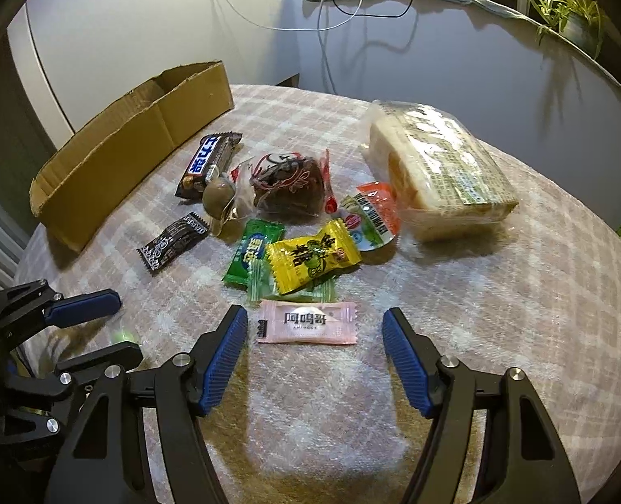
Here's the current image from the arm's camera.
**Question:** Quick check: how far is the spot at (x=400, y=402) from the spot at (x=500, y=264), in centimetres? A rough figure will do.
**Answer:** 11cm.

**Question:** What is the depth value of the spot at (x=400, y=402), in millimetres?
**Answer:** 97mm.

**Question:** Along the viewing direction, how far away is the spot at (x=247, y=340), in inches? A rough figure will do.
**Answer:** 5in.

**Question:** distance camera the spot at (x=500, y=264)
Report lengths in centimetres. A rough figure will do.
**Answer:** 13cm.

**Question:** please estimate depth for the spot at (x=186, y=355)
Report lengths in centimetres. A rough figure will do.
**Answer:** 7cm.

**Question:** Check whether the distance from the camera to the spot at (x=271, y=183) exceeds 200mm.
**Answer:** No.

